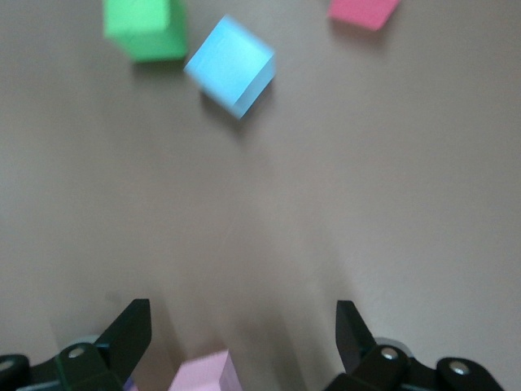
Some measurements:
Input: When pixel columns are numbered from the right, which object has the smaller column index, the pink foam cube at (369, 14) or the light blue cube at (232, 67)?
1) the pink foam cube
2) the light blue cube
Output: 1) the pink foam cube
Input: If the robot was trying to centre the green cube at (147, 28), did its aim overshoot to the left?
1) yes
2) no
Output: 2) no
Input: For someone being photographed and looking back at this camera, is the green cube at (147, 28) on their right or left?
1) right
2) left
Output: 1) right
Input: Would the light blue cube at (232, 67) have to move rightward in the image to sit directly above or below the pink foam cube at (369, 14)?
1) yes
2) no
Output: 1) yes
